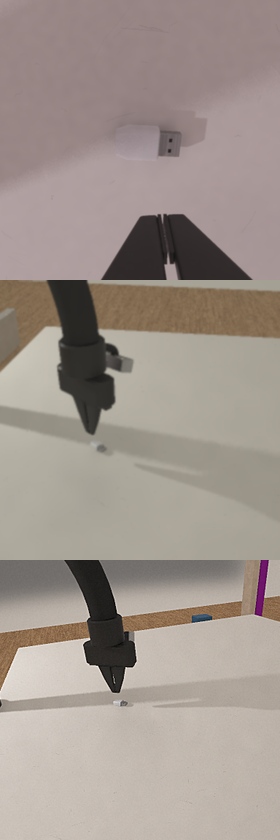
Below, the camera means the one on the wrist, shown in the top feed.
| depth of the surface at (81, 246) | 0.164 m. |
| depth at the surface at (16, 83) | 0.132 m. |
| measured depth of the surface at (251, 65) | 0.134 m. |
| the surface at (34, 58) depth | 0.128 m. |
